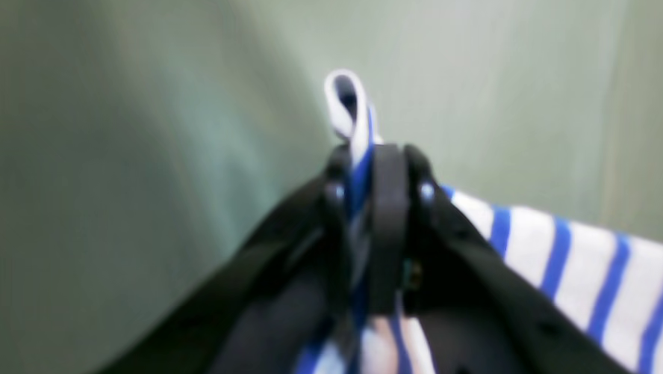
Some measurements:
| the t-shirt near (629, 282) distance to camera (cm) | 13.2 |
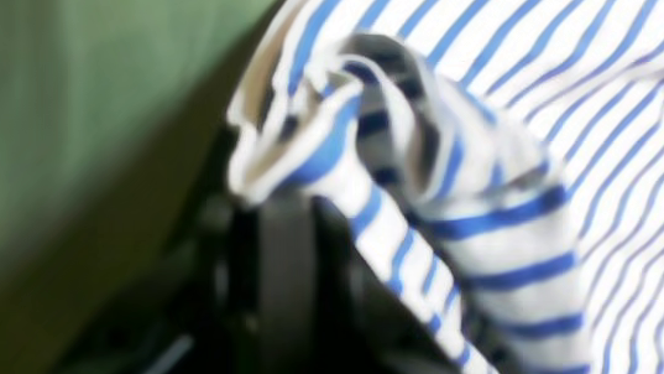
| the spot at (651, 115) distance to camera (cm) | 35.0 |
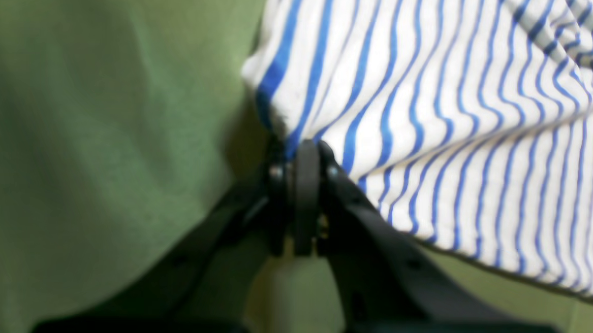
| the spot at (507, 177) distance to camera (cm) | 18.2 |
